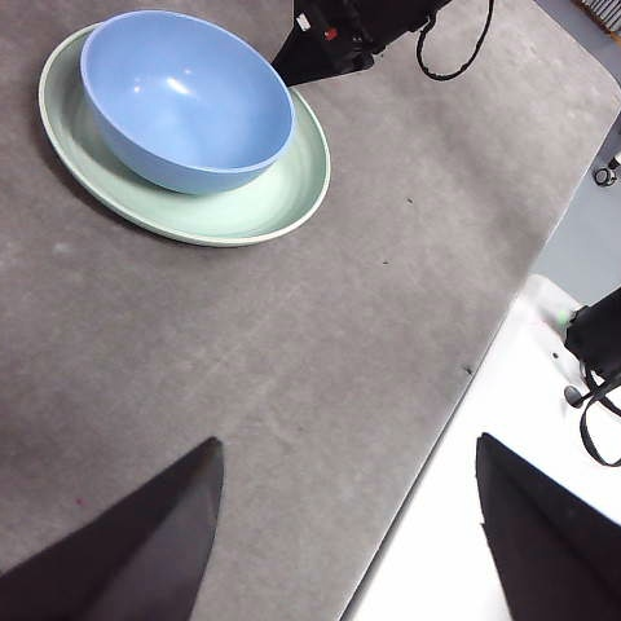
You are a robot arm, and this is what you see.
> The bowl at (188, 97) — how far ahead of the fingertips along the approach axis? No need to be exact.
Depth-wise, along the approach, the bowl at (188, 97) lies in front of the fingers by 0.37 m.
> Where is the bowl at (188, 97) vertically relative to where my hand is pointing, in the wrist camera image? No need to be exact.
In the gripper frame, the vertical correction needed to align with the bowl at (188, 97) is 0.07 m up.
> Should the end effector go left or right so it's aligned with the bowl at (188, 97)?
From the hand's current position, the bowl at (188, 97) is to the left.
